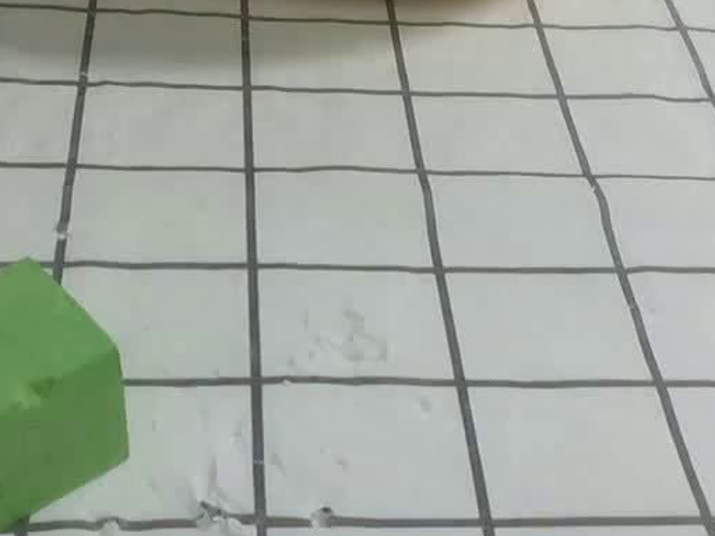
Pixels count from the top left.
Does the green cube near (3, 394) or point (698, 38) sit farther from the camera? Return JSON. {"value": "point (698, 38)"}
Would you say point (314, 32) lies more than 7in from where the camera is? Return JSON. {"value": true}
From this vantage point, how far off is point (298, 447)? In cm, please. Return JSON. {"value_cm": 25.7}
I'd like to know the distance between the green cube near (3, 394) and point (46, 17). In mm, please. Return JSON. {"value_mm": 182}
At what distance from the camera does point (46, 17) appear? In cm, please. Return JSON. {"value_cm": 36.9}
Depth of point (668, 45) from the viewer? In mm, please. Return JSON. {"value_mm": 386}
